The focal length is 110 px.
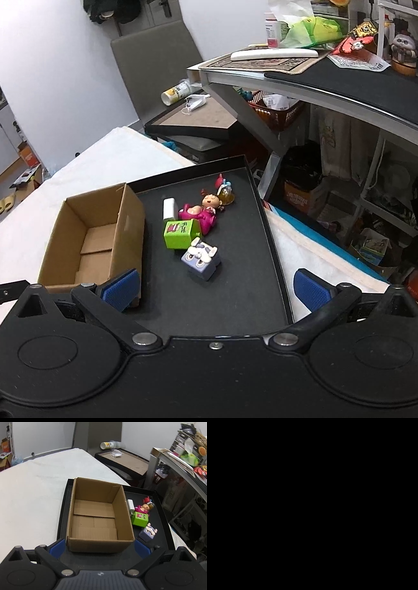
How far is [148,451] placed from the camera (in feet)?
2.711

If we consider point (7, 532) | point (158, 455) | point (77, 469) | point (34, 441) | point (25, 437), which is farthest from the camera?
point (34, 441)

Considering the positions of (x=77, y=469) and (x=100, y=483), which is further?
(x=77, y=469)

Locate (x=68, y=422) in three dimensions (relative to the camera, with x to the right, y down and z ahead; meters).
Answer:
(-0.464, -1.157, 1.171)

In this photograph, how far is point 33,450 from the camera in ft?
3.786

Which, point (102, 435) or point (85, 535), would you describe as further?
point (102, 435)

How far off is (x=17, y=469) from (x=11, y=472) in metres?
0.037

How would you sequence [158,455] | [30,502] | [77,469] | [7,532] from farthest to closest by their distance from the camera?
[77,469], [158,455], [30,502], [7,532]

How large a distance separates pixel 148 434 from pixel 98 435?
0.414 metres

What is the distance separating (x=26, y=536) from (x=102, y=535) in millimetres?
227

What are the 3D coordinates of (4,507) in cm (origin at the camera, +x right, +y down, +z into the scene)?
(-36.3, -0.2, 29.3)

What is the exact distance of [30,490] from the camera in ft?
1.232

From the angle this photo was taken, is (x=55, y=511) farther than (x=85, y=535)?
Yes

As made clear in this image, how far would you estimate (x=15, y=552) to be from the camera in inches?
2.65

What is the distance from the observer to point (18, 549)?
7.1 cm

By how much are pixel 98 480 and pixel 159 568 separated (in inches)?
12.40

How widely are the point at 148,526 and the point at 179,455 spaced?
1.456 ft

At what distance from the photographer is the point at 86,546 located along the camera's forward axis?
23.9 cm

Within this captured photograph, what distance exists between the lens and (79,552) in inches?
11.05

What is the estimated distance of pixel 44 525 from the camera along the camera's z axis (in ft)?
0.993

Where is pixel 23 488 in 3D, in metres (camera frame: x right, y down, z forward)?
(-0.324, -0.075, 0.371)

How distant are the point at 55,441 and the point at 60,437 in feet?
0.305

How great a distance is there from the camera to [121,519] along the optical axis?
32.1 centimetres
